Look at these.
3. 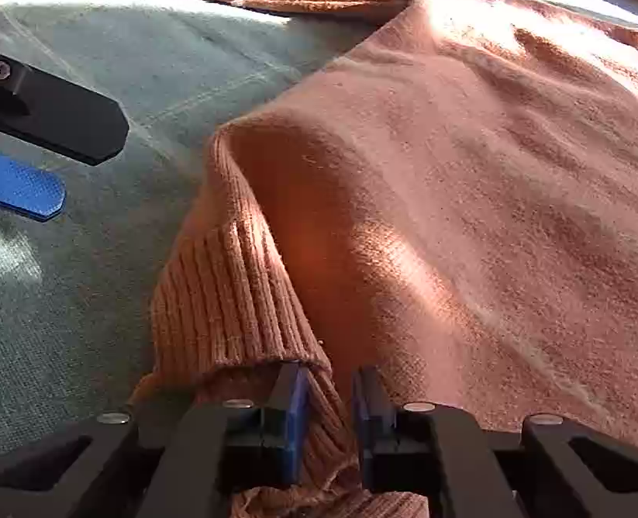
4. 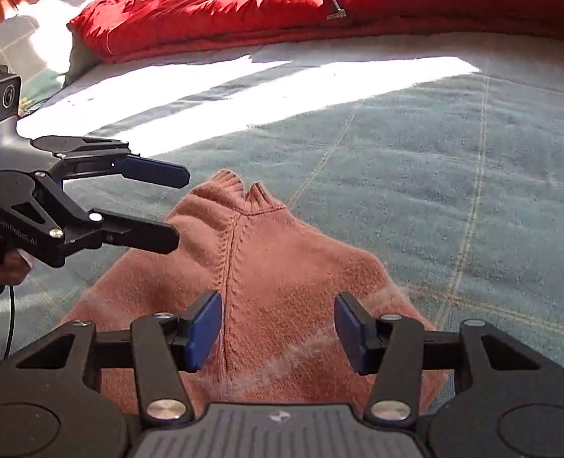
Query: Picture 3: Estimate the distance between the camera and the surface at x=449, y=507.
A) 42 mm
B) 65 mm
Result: B
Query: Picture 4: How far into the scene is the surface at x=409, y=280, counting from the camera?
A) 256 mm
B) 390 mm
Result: A
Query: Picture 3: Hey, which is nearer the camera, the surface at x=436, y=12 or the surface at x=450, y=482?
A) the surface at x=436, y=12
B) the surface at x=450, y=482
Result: B
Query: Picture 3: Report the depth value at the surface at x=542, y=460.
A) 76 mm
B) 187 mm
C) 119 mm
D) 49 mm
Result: A
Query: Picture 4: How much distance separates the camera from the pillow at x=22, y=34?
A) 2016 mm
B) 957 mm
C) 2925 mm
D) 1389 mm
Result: B
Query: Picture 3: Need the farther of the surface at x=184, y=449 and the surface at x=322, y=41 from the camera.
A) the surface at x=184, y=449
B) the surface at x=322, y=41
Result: B
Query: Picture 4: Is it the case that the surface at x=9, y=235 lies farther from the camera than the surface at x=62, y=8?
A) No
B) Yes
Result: A
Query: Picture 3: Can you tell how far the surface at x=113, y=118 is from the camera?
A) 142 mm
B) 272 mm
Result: A
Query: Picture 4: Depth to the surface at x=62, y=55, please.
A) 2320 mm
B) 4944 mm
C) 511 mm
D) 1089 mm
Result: D
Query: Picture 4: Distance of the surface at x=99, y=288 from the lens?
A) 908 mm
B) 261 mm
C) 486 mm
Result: B
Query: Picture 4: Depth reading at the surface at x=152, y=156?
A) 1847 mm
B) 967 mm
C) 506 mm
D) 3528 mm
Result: C
